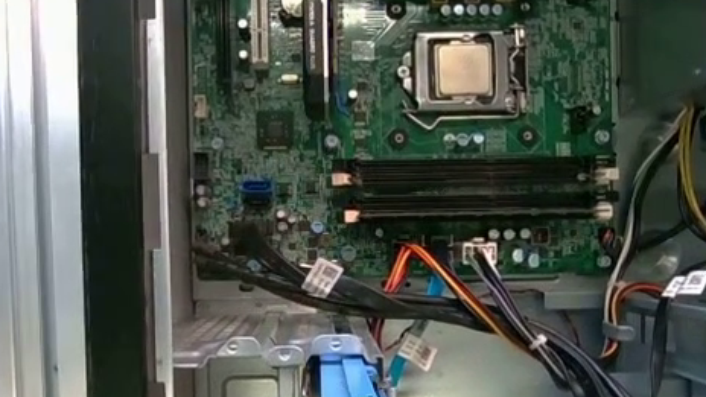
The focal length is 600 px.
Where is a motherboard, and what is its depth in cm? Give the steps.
Position in the image: (400, 40)
Edges: (192, 79), (612, 79)
Size in the image = 612 - 192 = 420 px
Real size ≈ 24.2 cm
Distance = focal length · real size / size in the image = 600 · 24.2 / 420 = 34.6 cm
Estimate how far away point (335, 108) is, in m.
0.345
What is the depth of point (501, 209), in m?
0.340
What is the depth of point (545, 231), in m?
0.342
